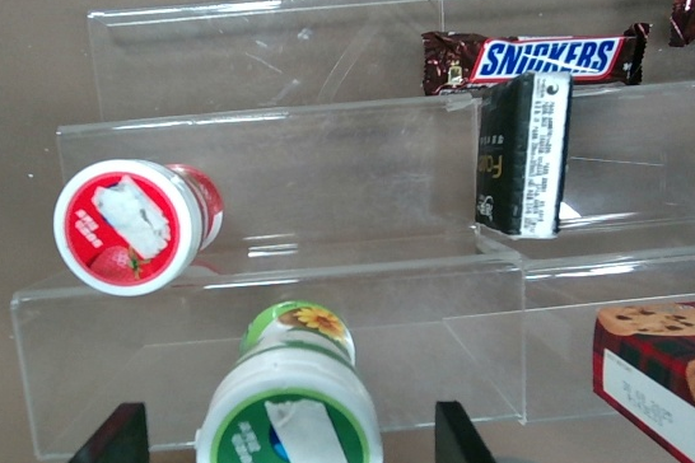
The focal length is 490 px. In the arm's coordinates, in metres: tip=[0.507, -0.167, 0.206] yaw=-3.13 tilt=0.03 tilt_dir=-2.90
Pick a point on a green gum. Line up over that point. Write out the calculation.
Green gum: at (289, 435)
Spot straight below the gripper: (293, 406)
Error right in the picture: about 0.000 m
Error up in the picture: about -0.001 m
Picture right, in the arm's axes = (cos(yaw), sin(yaw)) = (cos(-3.13), sin(-3.13)) = (-1.000, -0.012)
Picture up, in the arm's axes = (-sin(yaw), cos(yaw)) = (0.012, -1.000)
Move = error right * picture right + error up * picture up = 0.000 * (-1.000, -0.012) + (-0.001) * (0.012, -1.000) = (0.000, 0.001) m
Goal = tip + move = (0.507, -0.167) + (0.000, 0.001) = (0.507, -0.166) m
Distance to move = sqrt(0.000^2 + 0.001^2) = 0.001 m
Lined up already (within 0.02 m)? 0.001 < 0.02, so yes
